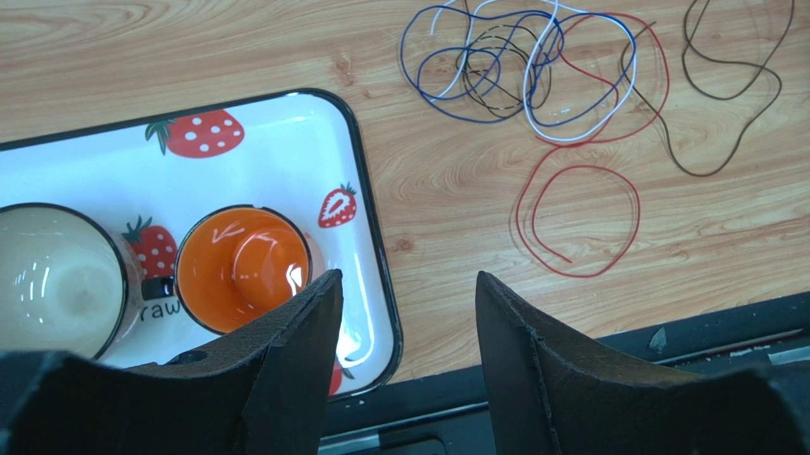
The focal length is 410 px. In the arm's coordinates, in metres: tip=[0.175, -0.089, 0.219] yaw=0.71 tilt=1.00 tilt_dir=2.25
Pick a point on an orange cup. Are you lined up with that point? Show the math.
Orange cup: pixel (237, 266)
Spot straight below the gripper: (396, 282)
Offset right in the image ≈ -0.134 m
Offset up in the image ≈ 0.012 m
Image right, in the arm's axes = (cos(yaw), sin(yaw)) = (cos(0.71), sin(0.71)) = (0.758, 0.652)
Image up, in the arm's axes = (-sin(yaw), cos(yaw)) = (-0.652, 0.758)
Move = offset right × image right + offset up × image up = -0.134 × (0.758, 0.652) + 0.012 × (-0.652, 0.758) = (-0.109, -0.078) m
Target = tip + move = (0.175, -0.089) + (-0.109, -0.078) = (0.066, -0.167) m
Length of the move = √((-0.109)² + (-0.078)²) = 0.134 m
Lined up (within 0.02 m)? 0.134 ≥ 0.02, so no
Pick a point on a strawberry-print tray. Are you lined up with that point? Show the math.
Strawberry-print tray: pixel (285, 151)
Spot straight below the gripper: (396, 282)
Offset right in the image ≈ -0.100 m
Offset up in the image ≈ 0.114 m
Image right, in the arm's axes = (cos(yaw), sin(yaw)) = (cos(0.71), sin(0.71)) = (0.758, 0.652)
Image up, in the arm's axes = (-sin(yaw), cos(yaw)) = (-0.652, 0.758)
Move = offset right × image right + offset up × image up = -0.100 × (0.758, 0.652) + 0.114 × (-0.652, 0.758) = (-0.150, 0.021) m
Target = tip + move = (0.175, -0.089) + (-0.150, 0.021) = (0.025, -0.068) m
Length of the move = √((-0.150)² + 0.021²) = 0.151 m
Lined up (within 0.02 m)? 0.151 ≥ 0.02, so no
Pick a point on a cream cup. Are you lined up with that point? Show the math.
Cream cup: pixel (57, 280)
Spot straight below the gripper: (396, 282)
Offset right in the image ≈ -0.275 m
Offset up in the image ≈ -0.001 m
Image right, in the arm's axes = (cos(yaw), sin(yaw)) = (cos(0.71), sin(0.71)) = (0.758, 0.652)
Image up, in the arm's axes = (-sin(yaw), cos(yaw)) = (-0.652, 0.758)
Move = offset right × image right + offset up × image up = -0.275 × (0.758, 0.652) + (-0.001) × (-0.652, 0.758) = (-0.208, -0.180) m
Target = tip + move = (0.175, -0.089) + (-0.208, -0.180) = (-0.033, -0.269) m
Length of the move = √((-0.208)² + (-0.180)²) = 0.275 m
Lined up (within 0.02 m)? 0.275 ≥ 0.02, so no
